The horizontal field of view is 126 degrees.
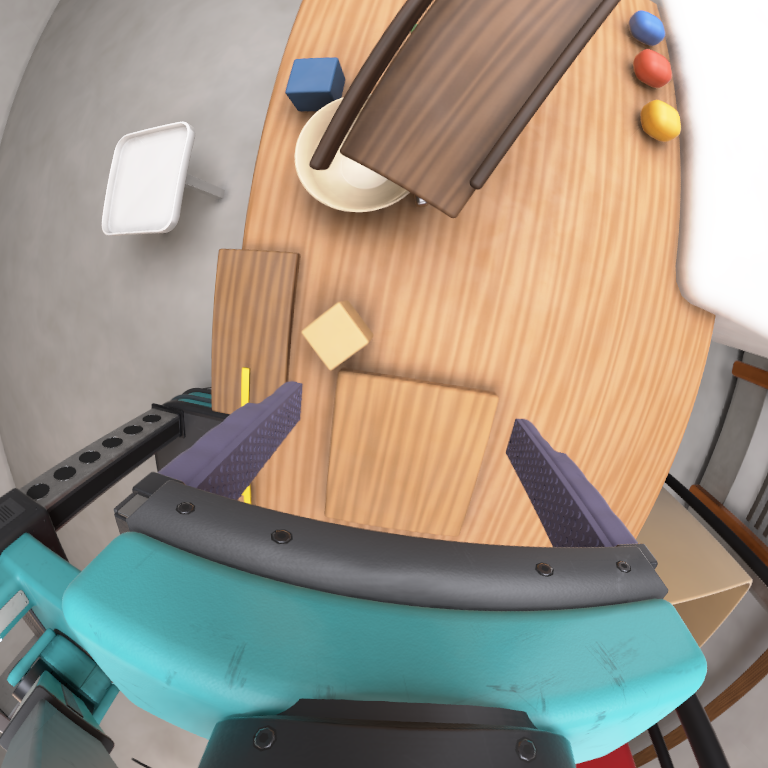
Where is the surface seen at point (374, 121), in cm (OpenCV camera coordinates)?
(-0.7, -20.1, 21.6)

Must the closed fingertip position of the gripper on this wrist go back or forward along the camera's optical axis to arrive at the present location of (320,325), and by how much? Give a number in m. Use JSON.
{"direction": "forward", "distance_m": 0.125}

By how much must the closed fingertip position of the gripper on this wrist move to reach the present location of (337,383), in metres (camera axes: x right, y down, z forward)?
(-0.064, -0.022, 0.172)

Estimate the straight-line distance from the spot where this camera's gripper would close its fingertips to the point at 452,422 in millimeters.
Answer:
185

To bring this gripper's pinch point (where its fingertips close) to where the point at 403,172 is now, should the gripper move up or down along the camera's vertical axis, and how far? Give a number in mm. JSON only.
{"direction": "up", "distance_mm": 183}

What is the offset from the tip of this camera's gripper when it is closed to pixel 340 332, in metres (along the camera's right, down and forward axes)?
(-0.056, -0.071, 0.125)

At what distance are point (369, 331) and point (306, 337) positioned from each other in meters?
0.069

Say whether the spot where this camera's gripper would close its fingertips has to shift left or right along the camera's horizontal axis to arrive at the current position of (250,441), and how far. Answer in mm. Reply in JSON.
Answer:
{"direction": "left", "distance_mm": 68}

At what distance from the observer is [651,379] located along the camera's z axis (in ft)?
1.203

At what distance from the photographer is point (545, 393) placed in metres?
0.384

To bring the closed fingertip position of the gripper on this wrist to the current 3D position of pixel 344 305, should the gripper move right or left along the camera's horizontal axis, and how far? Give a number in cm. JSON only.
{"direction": "left", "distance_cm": 5.2}

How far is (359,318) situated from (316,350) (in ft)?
0.193

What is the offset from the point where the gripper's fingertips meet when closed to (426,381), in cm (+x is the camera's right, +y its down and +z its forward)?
(3.3, -2.4, 17.5)

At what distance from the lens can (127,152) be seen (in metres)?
0.773

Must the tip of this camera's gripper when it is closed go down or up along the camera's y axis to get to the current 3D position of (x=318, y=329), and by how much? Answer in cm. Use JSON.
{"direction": "up", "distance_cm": 7.4}

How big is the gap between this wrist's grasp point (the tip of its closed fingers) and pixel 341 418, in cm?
19.3

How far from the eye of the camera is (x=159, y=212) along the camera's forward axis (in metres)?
0.832

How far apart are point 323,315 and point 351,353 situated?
4.6 cm

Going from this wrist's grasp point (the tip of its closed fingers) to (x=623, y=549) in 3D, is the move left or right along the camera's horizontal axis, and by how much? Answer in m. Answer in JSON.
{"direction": "right", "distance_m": 0.050}

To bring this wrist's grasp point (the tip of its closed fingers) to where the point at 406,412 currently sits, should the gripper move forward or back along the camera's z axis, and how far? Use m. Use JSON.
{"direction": "forward", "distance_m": 0.174}
